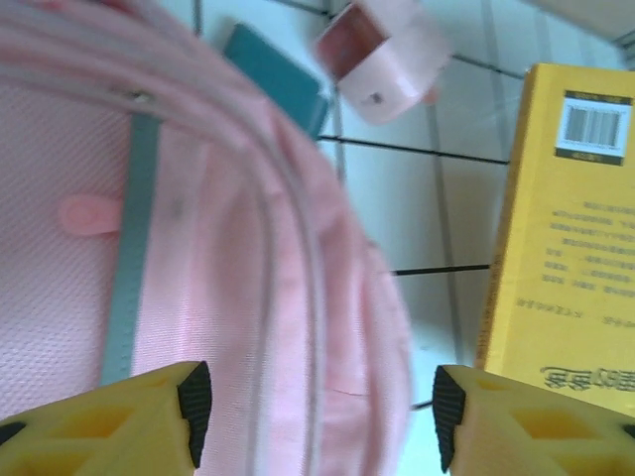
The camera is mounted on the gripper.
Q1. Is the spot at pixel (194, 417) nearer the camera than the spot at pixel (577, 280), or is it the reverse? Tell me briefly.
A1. The spot at pixel (194, 417), I think.

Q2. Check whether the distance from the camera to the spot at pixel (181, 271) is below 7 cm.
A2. nope

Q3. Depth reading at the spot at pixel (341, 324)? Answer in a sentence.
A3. The depth is 17.7 cm.

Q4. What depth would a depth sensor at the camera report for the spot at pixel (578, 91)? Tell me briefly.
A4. 21.8 cm or so.

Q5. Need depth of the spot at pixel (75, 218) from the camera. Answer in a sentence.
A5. The spot at pixel (75, 218) sits about 13.3 cm away.

